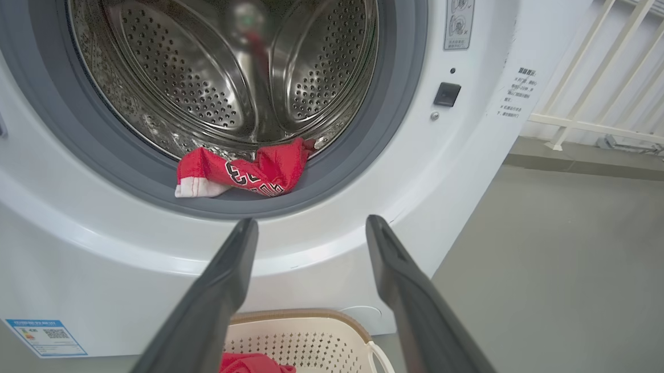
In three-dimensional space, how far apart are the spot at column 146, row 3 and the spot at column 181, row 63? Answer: 10.8 centimetres.
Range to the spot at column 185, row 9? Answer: 48.9 centimetres.
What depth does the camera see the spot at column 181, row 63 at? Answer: 54.0 centimetres.
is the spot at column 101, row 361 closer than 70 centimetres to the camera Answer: Yes.
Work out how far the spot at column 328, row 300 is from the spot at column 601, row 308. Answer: 81.4 centimetres.
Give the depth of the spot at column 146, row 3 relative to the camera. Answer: 47.4 centimetres.
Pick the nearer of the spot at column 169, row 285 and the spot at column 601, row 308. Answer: The spot at column 169, row 285.
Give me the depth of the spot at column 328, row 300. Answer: 41.5 centimetres.
